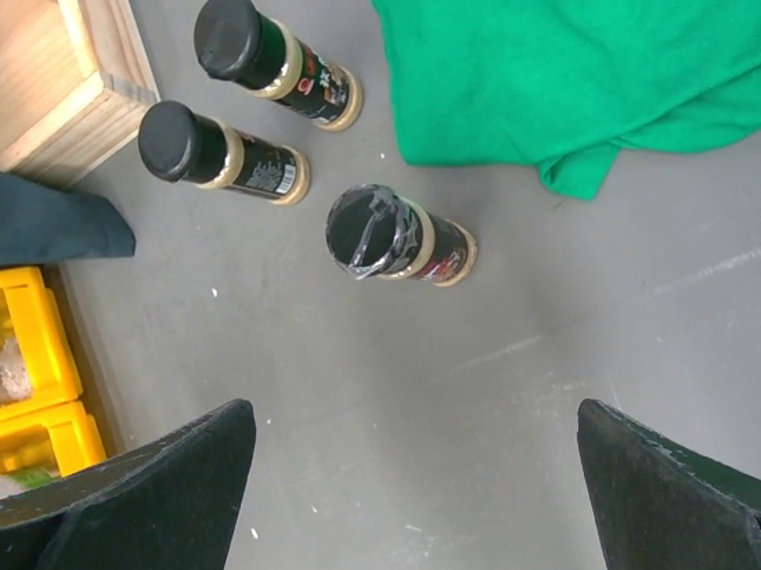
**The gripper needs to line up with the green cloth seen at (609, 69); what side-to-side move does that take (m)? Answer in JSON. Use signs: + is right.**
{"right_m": 0.098}

